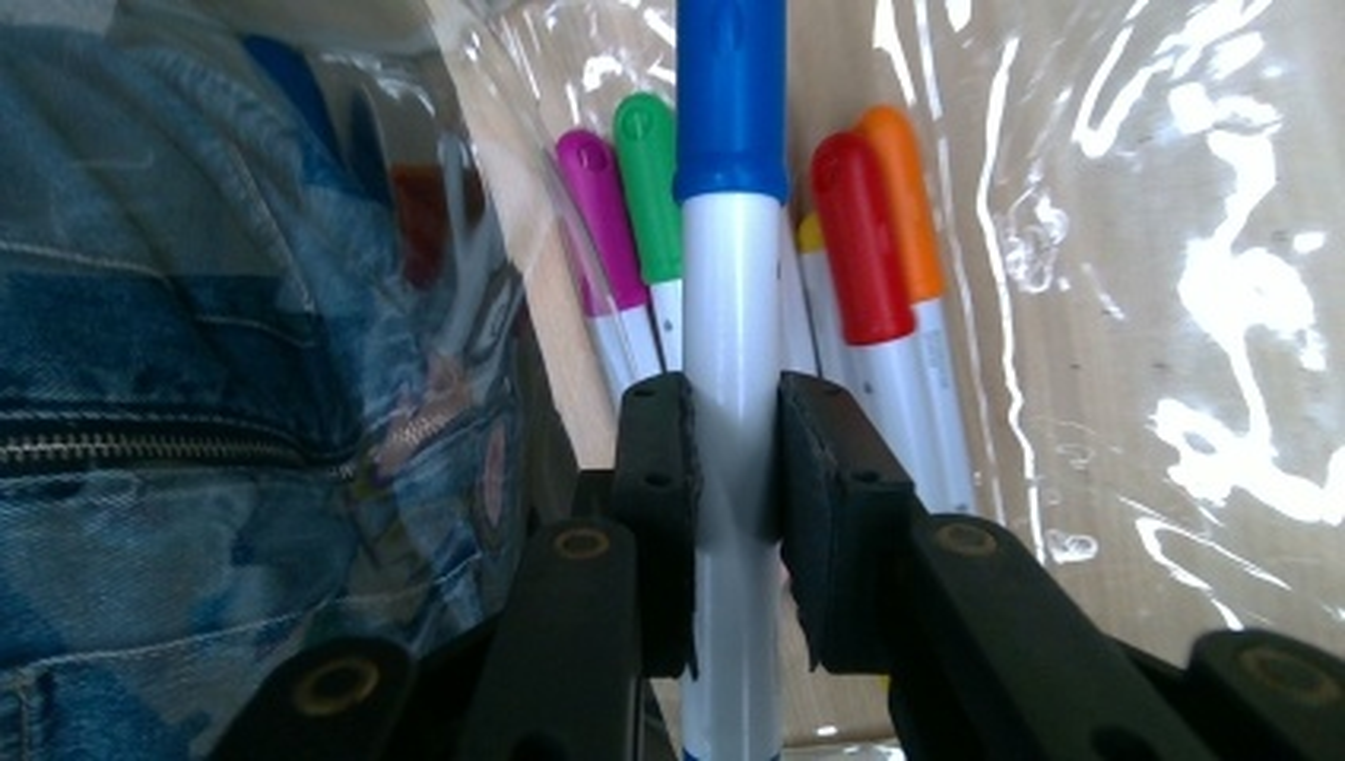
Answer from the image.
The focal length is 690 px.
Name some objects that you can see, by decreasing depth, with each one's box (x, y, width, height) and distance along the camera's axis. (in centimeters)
1. clear plastic bag: [0, 0, 527, 758], 23.4 cm
2. purple capped marker: [555, 130, 108, 276], 18.0 cm
3. yellow capped marker: [799, 212, 51, 175], 17.2 cm
4. green capped marker: [612, 92, 70, 279], 17.1 cm
5. clear plastic bag: [482, 0, 863, 663], 16.8 cm
6. orange capped marker: [856, 105, 118, 409], 15.9 cm

